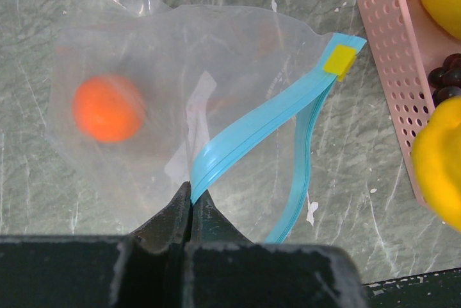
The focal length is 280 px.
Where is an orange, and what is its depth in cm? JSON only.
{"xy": [109, 112], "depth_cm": 27.9}
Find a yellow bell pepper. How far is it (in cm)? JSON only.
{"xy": [446, 144], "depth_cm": 13.7}
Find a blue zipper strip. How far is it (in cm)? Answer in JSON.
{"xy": [242, 135], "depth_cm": 11.3}
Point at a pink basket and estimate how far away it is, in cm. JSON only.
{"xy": [412, 45], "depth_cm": 24.7}
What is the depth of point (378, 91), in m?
0.333
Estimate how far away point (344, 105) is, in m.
0.337
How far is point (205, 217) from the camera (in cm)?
9.5
